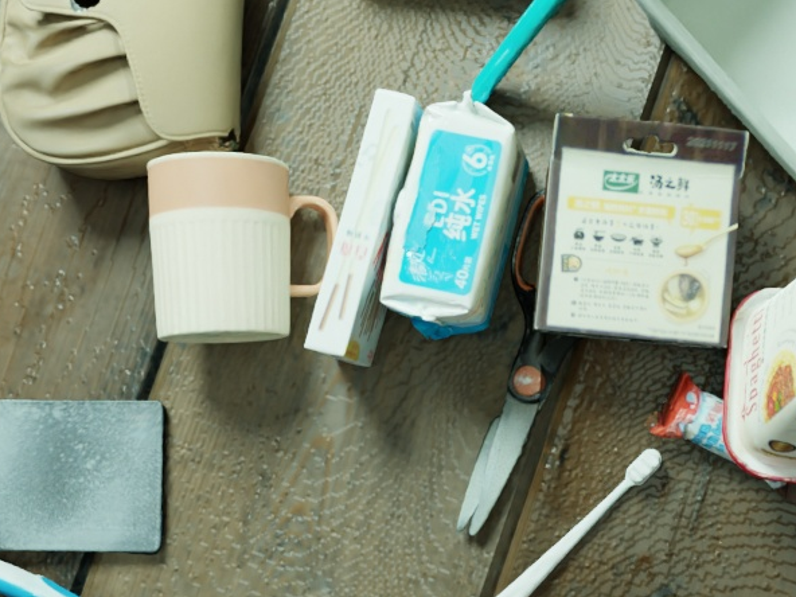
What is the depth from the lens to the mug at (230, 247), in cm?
75.6
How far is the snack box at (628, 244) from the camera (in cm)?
72.5
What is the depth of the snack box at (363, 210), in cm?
74.0
